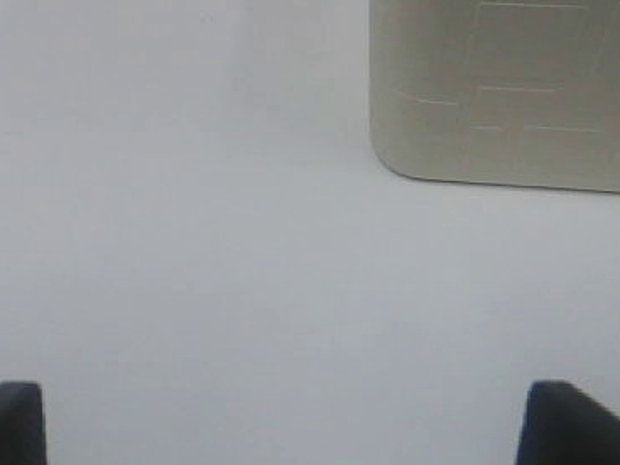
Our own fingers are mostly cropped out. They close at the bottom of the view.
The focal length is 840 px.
* **the beige bin at (585, 70) lateral offset relative to the gripper:** 14.9cm right
* **gripper advance to level with the beige bin at (585, 70):** 29.5cm
